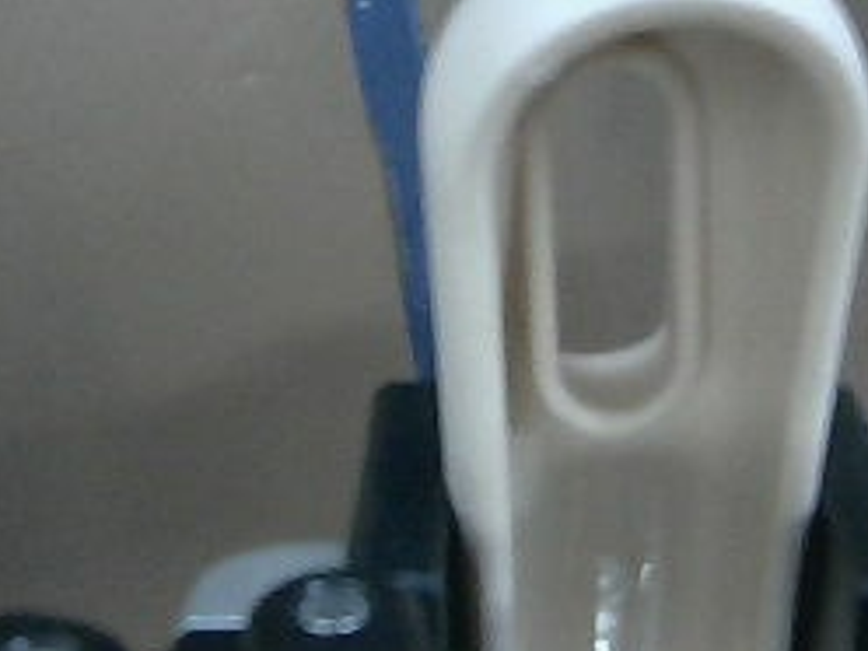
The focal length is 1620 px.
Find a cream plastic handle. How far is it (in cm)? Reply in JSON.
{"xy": [635, 484], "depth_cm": 15.3}
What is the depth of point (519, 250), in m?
0.133
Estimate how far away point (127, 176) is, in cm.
22.2
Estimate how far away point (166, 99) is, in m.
0.221
